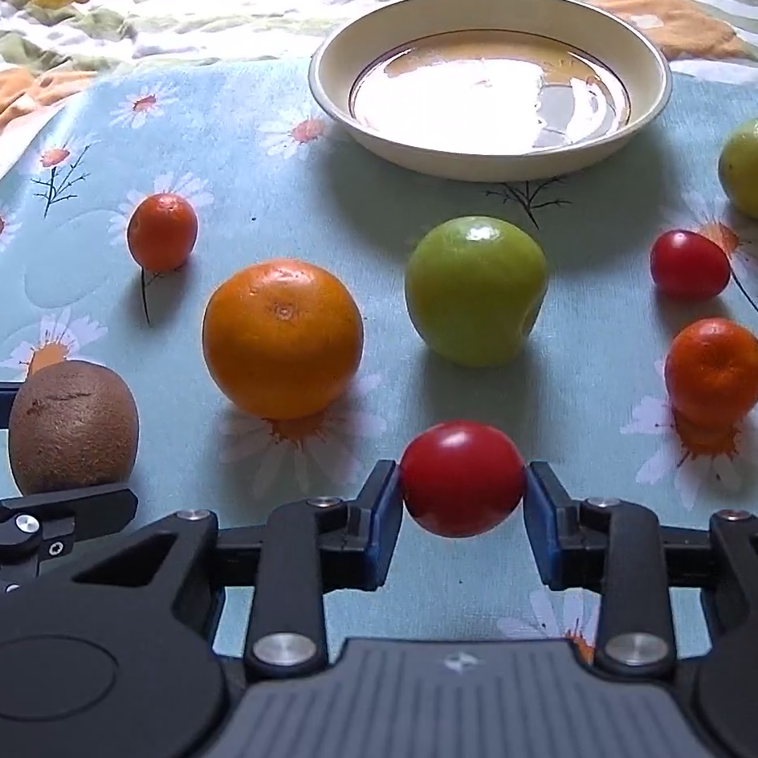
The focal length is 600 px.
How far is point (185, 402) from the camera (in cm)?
22.2
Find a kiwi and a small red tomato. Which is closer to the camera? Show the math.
Kiwi: at (73, 426), depth ≈ 16.3 cm
Small red tomato: at (462, 478), depth ≈ 13.2 cm
Depths: 13.2 < 16.3
Closer to the camera: small red tomato
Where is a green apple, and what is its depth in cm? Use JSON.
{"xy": [474, 289], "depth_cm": 20.0}
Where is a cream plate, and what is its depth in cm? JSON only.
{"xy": [491, 160], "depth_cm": 25.5}
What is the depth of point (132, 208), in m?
0.293
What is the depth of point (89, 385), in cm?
17.5
